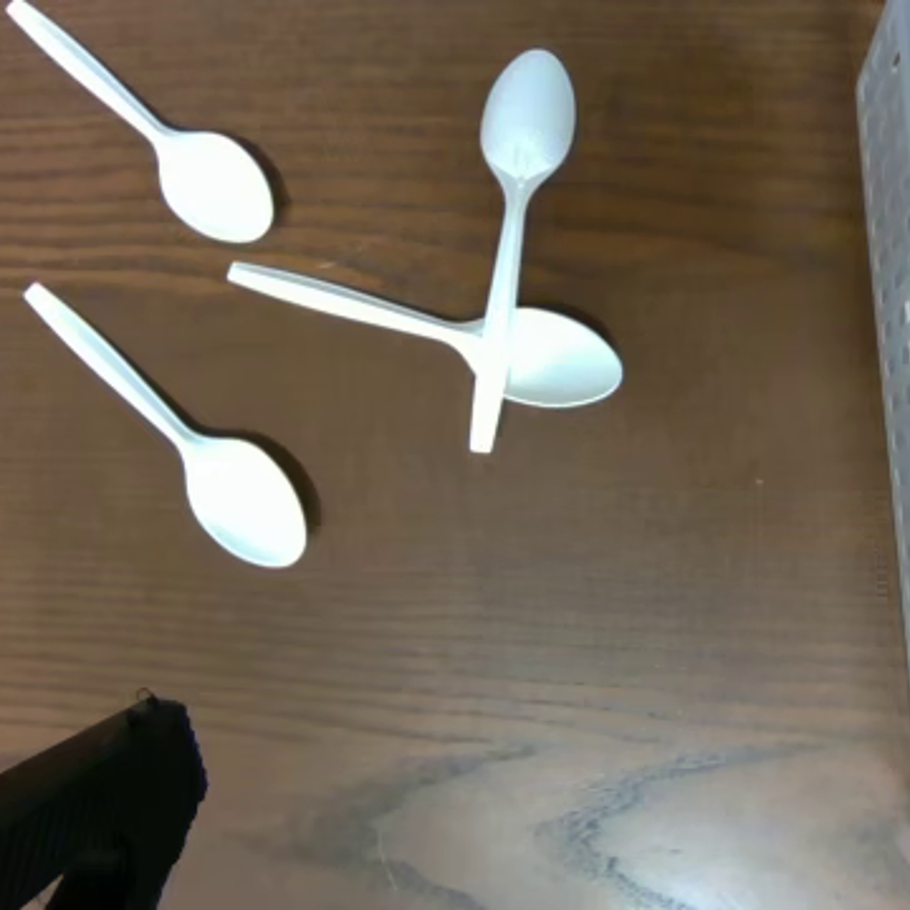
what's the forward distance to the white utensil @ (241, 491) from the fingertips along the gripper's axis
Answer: 210 mm
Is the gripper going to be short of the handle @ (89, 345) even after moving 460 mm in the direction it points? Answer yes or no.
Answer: no
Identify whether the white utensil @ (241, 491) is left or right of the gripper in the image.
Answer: left
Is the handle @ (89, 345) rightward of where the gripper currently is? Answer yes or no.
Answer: no
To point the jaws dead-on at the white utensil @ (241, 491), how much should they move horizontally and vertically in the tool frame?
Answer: left 128 mm, down 81 mm
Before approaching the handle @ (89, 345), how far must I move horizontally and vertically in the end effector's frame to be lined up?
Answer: left 198 mm, down 35 mm
